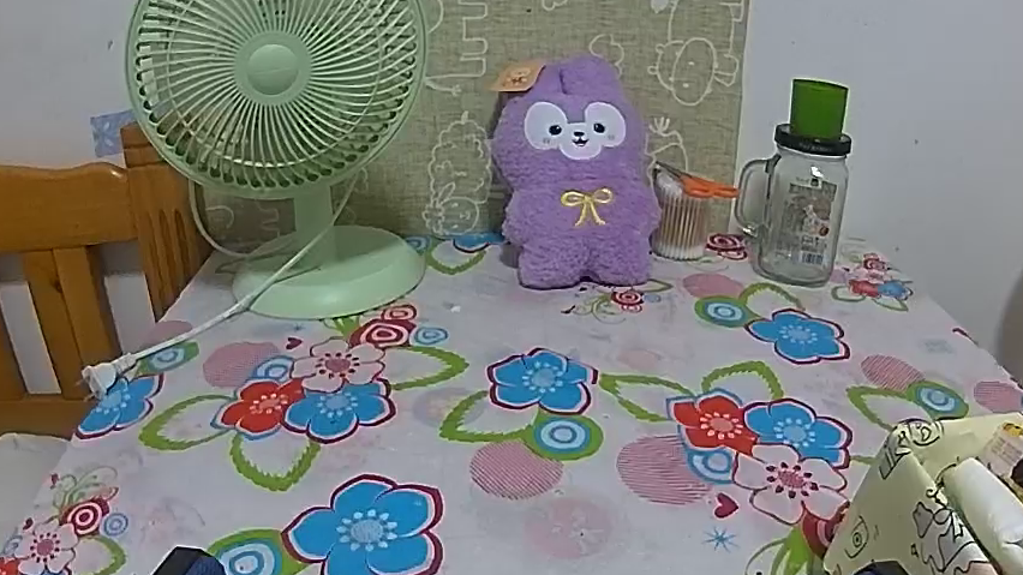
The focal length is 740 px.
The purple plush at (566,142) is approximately twelve centimetres in width.
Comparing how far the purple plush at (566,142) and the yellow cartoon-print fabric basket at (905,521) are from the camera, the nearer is the yellow cartoon-print fabric basket.
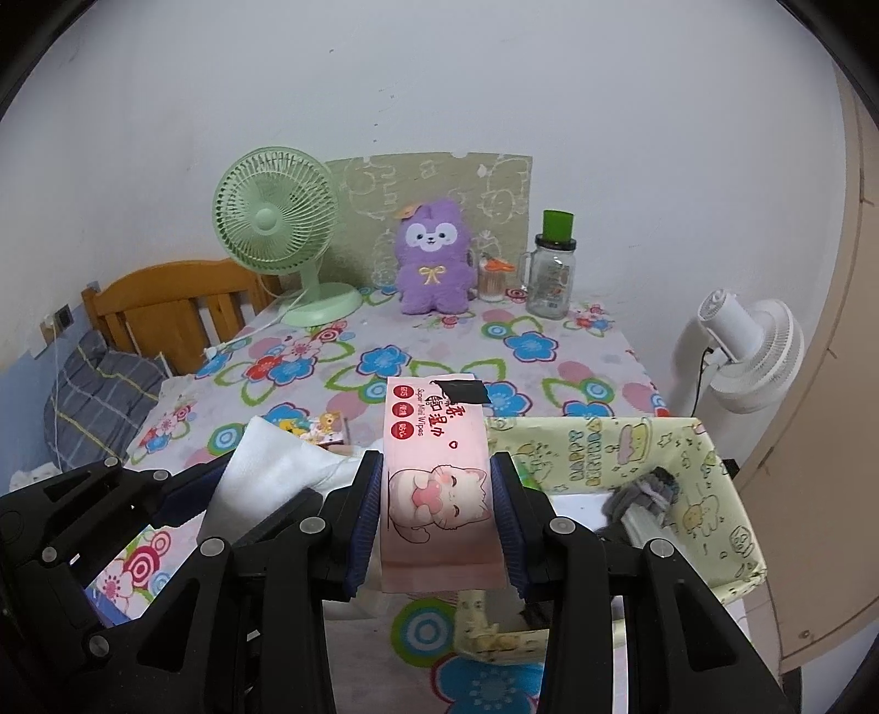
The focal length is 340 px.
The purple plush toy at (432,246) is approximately thirteen centimetres in width.
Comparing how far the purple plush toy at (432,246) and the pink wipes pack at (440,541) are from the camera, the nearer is the pink wipes pack.
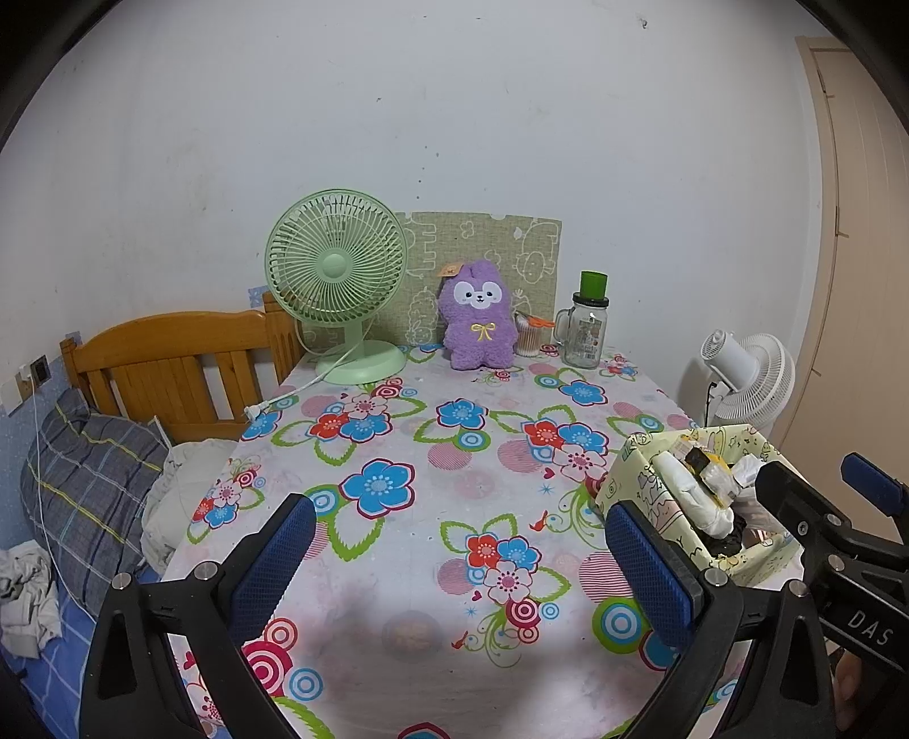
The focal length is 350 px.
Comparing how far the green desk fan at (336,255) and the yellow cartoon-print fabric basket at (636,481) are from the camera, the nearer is the yellow cartoon-print fabric basket.
